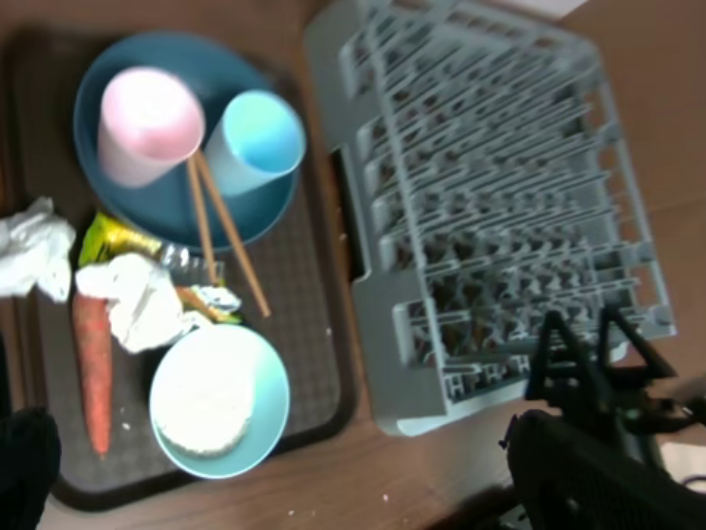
If the robot grabbed at the view's centre and missed the carrot, which way should the next attempt move, left or right?
left
Which gripper side, right or left, should face away from the carrot for a sideways push, as the camera sees it?
right
Where should a robot be, left or right of the white tissue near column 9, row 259, to pull it away from the side edge of the picture it's nearest?
right
Splitting the photo into two halves along a vertical line through the gripper, is the white tissue found in the right or left part?
left
